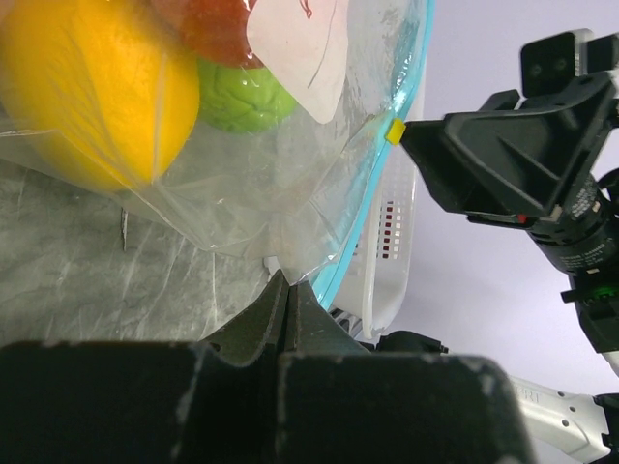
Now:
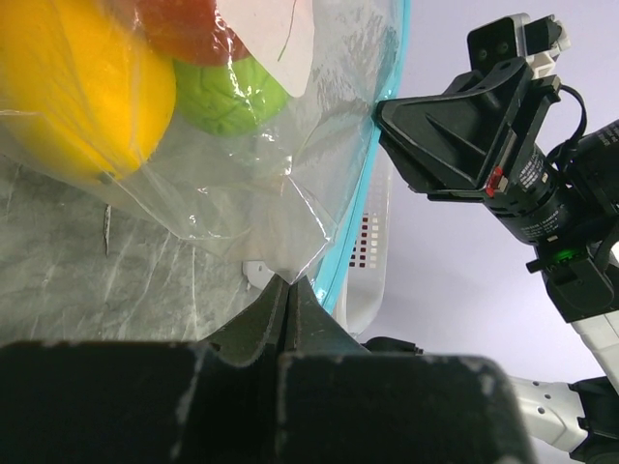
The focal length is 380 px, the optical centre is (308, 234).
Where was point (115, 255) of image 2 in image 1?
[133, 250]
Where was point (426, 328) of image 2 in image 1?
[448, 319]
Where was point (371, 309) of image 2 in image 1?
[395, 302]
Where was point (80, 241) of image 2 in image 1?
[96, 236]
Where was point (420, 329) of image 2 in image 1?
[442, 320]
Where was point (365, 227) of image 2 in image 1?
[389, 217]
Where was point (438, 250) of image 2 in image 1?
[463, 241]
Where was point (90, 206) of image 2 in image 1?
[106, 199]
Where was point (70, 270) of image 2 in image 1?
[86, 267]
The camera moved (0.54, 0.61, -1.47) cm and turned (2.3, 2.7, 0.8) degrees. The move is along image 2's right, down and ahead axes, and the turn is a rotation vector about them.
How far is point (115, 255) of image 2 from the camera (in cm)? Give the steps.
In image 1: (133, 250)
Lens distortion: small
With the camera's turn undone = (133, 250) rotated by (-2.3, -2.7, -0.8) degrees = (111, 269)
Shift in y = 269 - 255 = 14 px
Pixels from centre = 269 - 234 = 35 px
Depth = (focal length × move down - pixels from centre × move ahead) / shift = (380 × 0.61 - 35 × (-1.47)) / 14 = (231.8 - (-51.45)) / 14 = 283.25 / 14 = 20.2 cm
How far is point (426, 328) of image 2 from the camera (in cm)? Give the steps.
In image 1: (448, 319)
Lens distortion: small
With the camera's turn undone = (448, 319) rotated by (-2.3, -2.7, -0.8) degrees = (430, 332)
Shift in x = 430 - 426 = 4 px, too small to triangulate
Depth by eye ≈ 78.2 cm
